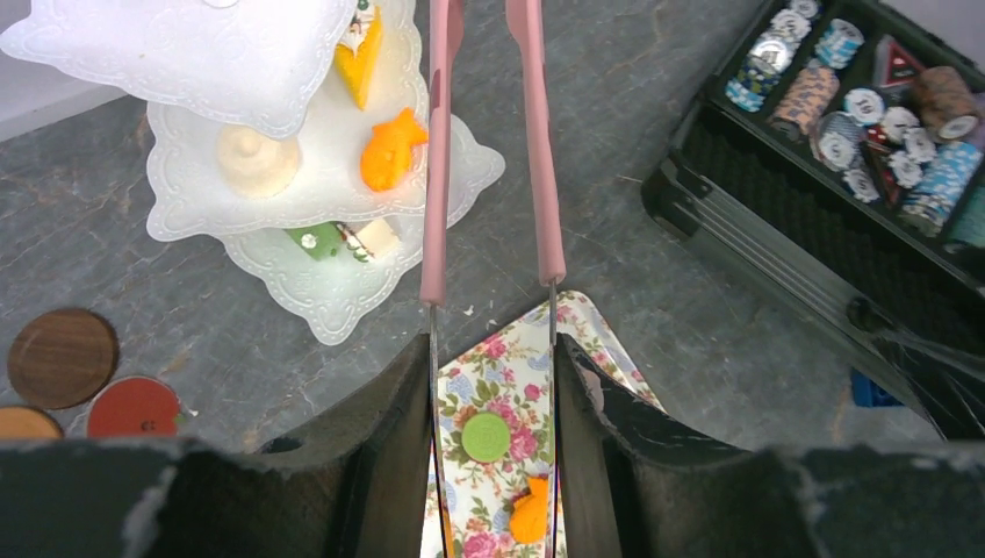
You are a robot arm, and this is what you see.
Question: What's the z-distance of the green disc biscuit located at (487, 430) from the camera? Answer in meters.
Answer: 0.461

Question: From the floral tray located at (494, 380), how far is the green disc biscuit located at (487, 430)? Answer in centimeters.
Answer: 4.6

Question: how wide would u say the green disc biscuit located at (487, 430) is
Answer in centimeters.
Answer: 4.5

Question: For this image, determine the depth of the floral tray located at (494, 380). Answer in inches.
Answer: 18.7

